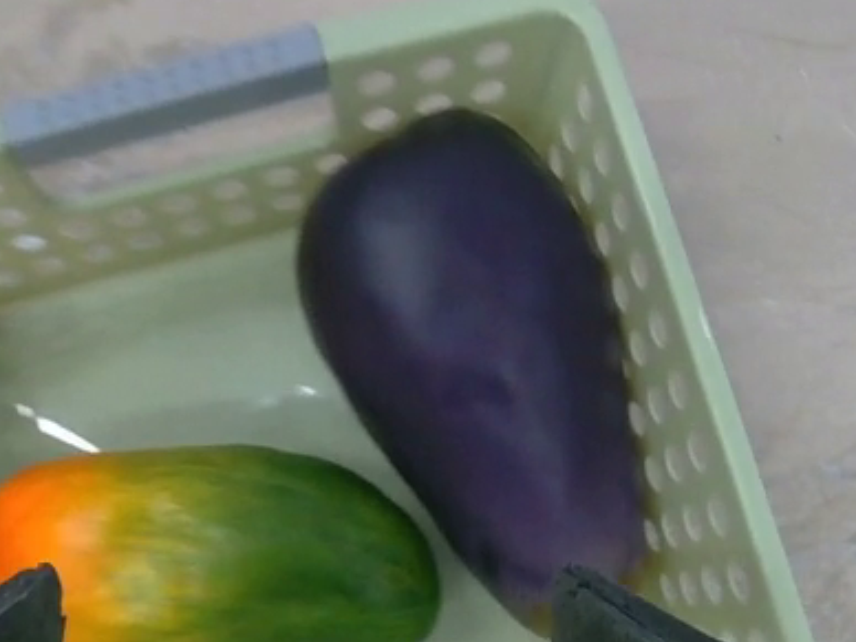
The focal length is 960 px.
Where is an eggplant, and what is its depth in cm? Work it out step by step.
Position in the image: (459, 309)
Opposite edges: (370, 149), (622, 576)
Apparent size = √((622 − 370)² + (576 − 149)²) = 496 px
True size ≈ 12.2 cm
Depth = focal length × true size ÷ apparent size = 960 × 12.2 ÷ 496 = 23.6 cm
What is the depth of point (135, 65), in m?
0.32
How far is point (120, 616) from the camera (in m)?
0.23
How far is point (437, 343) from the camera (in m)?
0.23
